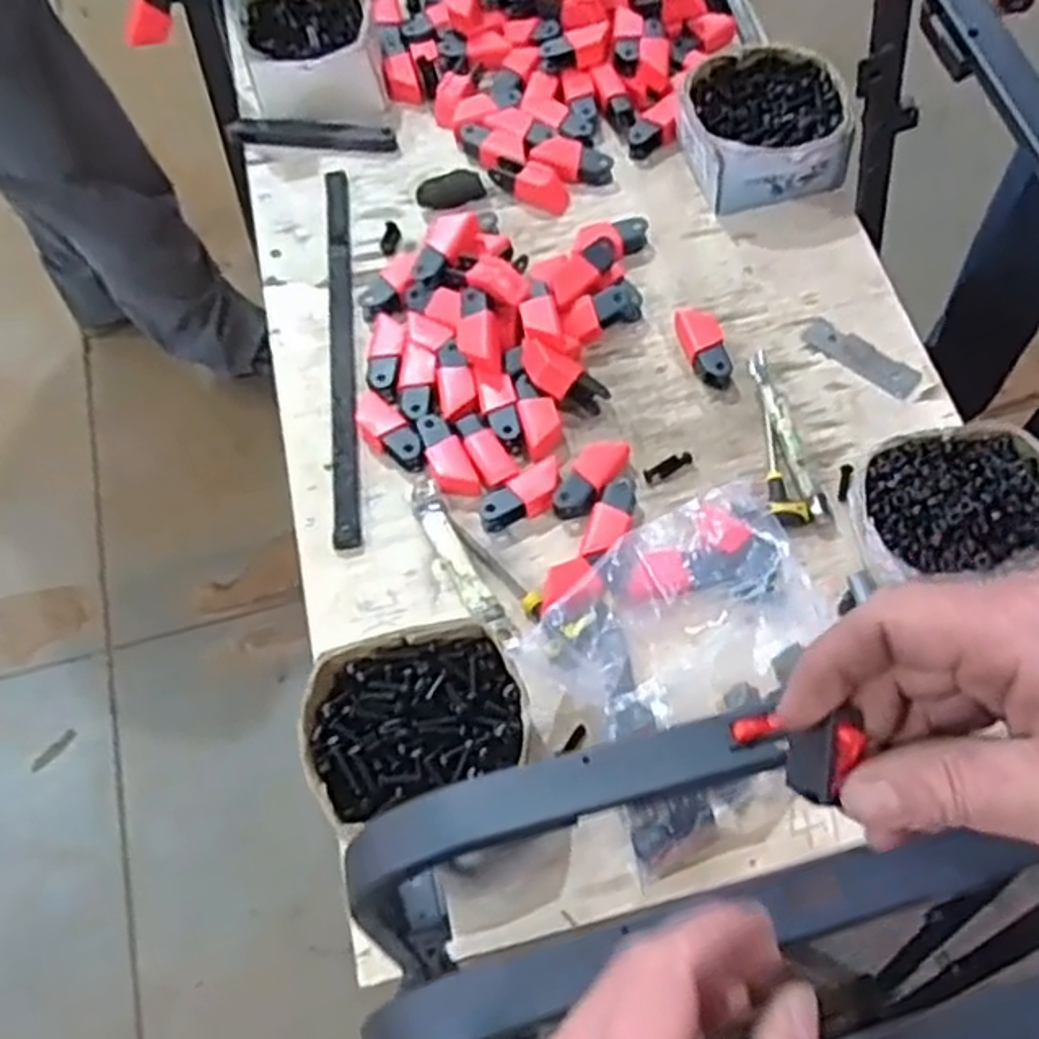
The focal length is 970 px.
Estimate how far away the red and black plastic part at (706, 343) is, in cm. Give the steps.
Edges: (689, 307), (720, 390)
Actual size ≈ 8.4 cm
Size in the image = √((720 − 689)² + (390 − 307)²) = 89 px
Distance from the camera = focal length × actual size / size in the image = 970 × 8.4 / 89 = 91.6 cm
